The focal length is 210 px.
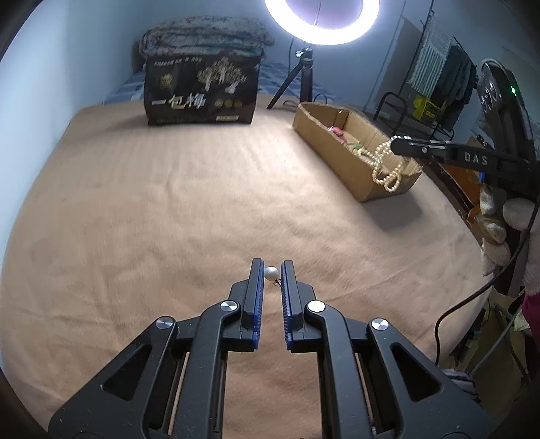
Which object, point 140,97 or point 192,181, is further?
point 140,97

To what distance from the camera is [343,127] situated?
494mm

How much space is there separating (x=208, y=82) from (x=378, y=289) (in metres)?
0.451

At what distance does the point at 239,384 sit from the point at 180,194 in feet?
0.747

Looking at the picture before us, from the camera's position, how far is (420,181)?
0.434 meters

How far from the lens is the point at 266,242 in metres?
0.233

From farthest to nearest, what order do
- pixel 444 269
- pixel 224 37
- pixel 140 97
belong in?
pixel 224 37 > pixel 140 97 > pixel 444 269

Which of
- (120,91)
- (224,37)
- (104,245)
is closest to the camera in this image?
(104,245)

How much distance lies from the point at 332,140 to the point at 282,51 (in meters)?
1.560

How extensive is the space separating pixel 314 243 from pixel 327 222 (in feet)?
0.140

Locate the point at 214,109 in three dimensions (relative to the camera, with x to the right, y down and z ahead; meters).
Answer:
(-0.114, -0.210, 0.373)

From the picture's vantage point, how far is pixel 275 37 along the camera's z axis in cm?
120.3

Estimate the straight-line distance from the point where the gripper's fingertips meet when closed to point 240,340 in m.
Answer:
0.067

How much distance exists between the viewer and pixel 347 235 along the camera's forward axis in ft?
0.860

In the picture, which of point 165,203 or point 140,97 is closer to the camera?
point 165,203

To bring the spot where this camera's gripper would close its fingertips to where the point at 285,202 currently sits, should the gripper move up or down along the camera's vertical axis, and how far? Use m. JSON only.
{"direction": "up", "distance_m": 0.050}

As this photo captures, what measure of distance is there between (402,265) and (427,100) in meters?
2.293

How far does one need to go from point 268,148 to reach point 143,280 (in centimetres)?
29.3

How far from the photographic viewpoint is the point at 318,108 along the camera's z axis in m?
0.434

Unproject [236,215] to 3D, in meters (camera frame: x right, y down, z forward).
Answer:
(-0.042, 0.003, 0.248)

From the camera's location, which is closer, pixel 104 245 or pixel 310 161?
pixel 104 245

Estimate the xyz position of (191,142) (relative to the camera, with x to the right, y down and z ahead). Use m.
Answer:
(-0.140, -0.125, 0.334)

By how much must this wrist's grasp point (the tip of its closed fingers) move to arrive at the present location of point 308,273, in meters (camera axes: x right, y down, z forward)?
(0.042, 0.030, 0.086)

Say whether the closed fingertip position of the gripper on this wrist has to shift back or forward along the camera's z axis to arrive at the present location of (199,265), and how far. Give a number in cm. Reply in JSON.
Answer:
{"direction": "forward", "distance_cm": 6.7}

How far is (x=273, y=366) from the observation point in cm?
14.7

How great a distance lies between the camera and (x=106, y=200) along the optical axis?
0.215 m

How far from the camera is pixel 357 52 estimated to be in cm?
140.9
